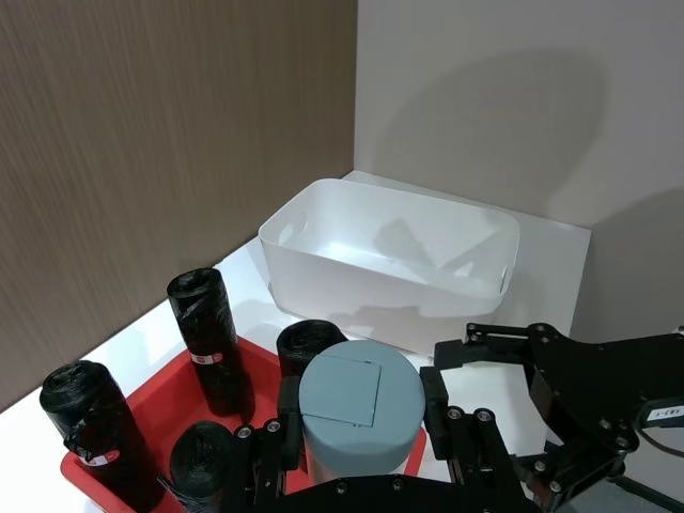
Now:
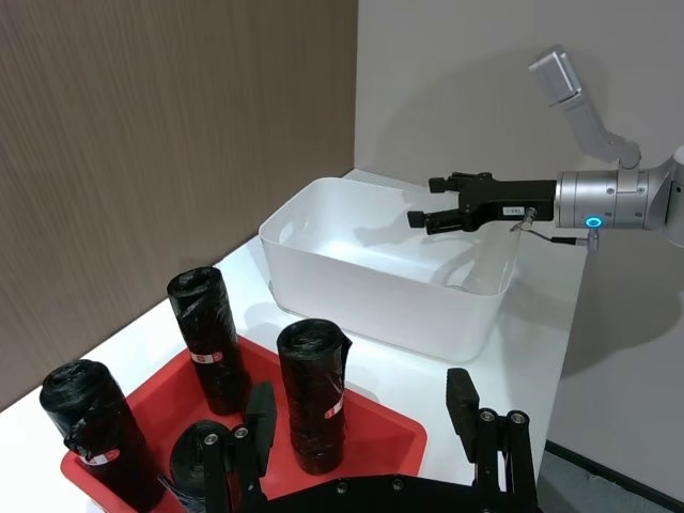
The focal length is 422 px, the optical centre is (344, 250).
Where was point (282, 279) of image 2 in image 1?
[282, 280]
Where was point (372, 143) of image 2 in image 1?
[371, 144]
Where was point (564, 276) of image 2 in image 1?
[563, 277]
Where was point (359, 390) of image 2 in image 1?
hidden
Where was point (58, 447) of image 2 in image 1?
[58, 448]
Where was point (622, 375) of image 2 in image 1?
hidden
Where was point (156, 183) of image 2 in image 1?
[156, 184]
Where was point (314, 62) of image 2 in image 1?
[314, 63]
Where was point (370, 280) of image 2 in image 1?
[369, 281]
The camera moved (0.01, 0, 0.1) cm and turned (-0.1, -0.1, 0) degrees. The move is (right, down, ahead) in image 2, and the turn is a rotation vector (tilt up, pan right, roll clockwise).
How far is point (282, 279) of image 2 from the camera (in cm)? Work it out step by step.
In image 1: (282, 280)
Lens distortion: small
Without the rotation = (282, 280) rotated by (0.1, 0.1, 0) degrees = (283, 279)
Disparity in x = 283 - 282 = 1 px, too small to triangulate
Depth by eye ~ 52.7 cm
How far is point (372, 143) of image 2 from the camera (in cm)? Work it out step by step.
In image 1: (371, 144)
Lens distortion: small
Without the rotation = (371, 144) rotated by (0.1, 0.1, 0) degrees = (372, 143)
Disparity in x = 372 - 372 = 0 px, too small to triangulate
Depth by eye ~ 89.3 cm
